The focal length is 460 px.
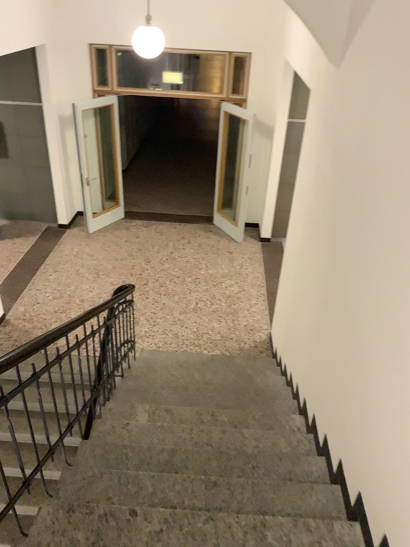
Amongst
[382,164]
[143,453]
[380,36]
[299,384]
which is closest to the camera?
[382,164]

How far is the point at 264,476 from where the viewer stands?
258cm

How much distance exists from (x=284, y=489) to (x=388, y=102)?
2.04 meters

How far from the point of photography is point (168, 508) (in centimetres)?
224

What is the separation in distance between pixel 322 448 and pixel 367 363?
100 cm

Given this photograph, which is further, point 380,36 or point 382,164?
point 380,36

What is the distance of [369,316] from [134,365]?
2.87 m

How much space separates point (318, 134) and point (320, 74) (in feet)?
1.50

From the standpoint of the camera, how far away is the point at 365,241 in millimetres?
2385

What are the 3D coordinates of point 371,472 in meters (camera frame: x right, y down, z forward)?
(0.76, 0.93, 2.07)

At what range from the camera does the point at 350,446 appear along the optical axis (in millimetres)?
2387

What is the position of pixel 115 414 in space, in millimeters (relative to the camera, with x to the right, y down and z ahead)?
(-664, 1098, 3406)

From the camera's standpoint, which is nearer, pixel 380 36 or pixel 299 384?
pixel 380 36

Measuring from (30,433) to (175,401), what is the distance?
1565mm

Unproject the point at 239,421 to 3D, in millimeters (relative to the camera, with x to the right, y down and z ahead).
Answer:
(259, 1135, 3375)

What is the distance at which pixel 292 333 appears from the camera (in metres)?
4.16

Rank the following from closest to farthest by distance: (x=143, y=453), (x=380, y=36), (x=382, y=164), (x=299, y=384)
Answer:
(x=382, y=164) < (x=380, y=36) < (x=143, y=453) < (x=299, y=384)

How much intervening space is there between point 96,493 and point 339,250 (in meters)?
1.96

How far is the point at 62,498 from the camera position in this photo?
91.2 inches

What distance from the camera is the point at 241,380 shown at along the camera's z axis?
4.30 metres

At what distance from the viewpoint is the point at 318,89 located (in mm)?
3682

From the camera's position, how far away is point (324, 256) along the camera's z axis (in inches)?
126
